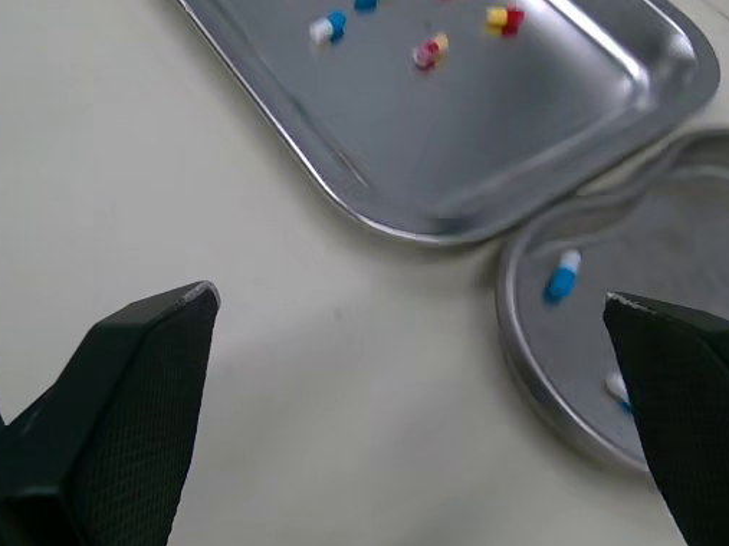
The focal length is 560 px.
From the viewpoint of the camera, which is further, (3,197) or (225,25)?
(225,25)

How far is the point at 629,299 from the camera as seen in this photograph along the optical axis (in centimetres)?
9.4

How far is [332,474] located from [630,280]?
133 mm

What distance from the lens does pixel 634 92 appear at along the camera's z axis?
26.8 centimetres

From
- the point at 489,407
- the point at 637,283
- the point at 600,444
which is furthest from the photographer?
the point at 637,283

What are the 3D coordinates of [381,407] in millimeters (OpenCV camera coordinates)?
(5, 43, 179)

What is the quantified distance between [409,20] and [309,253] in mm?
142

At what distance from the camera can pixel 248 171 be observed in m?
0.216

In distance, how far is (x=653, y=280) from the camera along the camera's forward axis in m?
0.215

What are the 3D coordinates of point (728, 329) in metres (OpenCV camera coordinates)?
(0.049, 0.008, 0.075)

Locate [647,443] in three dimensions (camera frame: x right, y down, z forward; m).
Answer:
(0.045, 0.027, 0.088)

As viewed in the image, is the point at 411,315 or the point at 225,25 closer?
the point at 411,315

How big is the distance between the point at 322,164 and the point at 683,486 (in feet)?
0.493

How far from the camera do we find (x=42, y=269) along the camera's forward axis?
188 mm

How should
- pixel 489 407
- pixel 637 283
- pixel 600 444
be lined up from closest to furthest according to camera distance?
1. pixel 600 444
2. pixel 489 407
3. pixel 637 283

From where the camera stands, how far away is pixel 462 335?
194 mm

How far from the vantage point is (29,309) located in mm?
181

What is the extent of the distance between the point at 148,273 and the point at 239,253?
31 mm

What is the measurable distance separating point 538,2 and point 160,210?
226mm

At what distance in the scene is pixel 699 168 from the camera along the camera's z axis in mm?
238

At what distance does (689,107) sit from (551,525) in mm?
184

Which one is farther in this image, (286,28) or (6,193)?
(286,28)

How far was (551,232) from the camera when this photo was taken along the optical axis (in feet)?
0.677
